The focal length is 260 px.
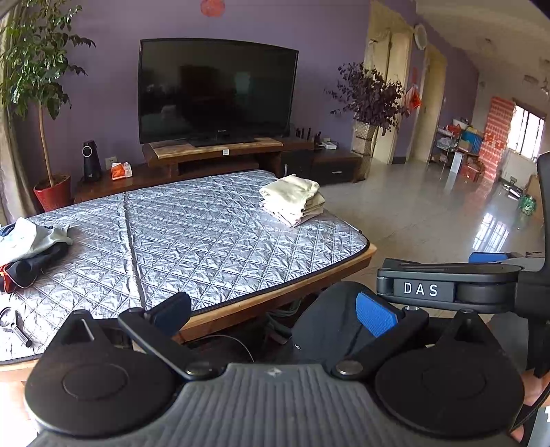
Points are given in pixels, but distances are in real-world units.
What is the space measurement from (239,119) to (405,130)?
9.114ft

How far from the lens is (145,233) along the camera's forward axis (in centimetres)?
68.6

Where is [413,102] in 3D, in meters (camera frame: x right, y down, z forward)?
(2.046, -1.894, 2.954)

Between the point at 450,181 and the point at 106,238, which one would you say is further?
the point at 450,181

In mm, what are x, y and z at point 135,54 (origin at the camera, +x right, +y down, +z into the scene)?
(-905, -1176, 1189)

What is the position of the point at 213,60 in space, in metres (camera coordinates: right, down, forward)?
(-0.366, -1.066, 1.286)

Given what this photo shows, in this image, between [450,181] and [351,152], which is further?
[450,181]

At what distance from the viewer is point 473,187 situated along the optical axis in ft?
10.891

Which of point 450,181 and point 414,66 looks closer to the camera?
point 414,66

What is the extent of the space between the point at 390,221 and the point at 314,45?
1.653 meters

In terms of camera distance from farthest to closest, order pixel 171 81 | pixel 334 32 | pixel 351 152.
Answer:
pixel 351 152 → pixel 334 32 → pixel 171 81

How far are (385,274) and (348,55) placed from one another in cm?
265.5

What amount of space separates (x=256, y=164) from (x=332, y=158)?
0.741 m

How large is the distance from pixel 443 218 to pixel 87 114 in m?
3.037

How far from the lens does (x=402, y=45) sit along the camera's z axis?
2.430 m

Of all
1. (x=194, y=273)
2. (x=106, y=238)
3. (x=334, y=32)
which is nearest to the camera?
(x=194, y=273)

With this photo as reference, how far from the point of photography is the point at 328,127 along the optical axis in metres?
2.377

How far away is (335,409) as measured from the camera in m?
0.046

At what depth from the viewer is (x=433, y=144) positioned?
3.768 m

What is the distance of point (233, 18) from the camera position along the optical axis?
1.355 m

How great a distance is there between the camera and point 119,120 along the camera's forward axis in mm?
1398

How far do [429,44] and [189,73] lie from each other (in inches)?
146.78

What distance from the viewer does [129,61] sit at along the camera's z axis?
119.5 centimetres
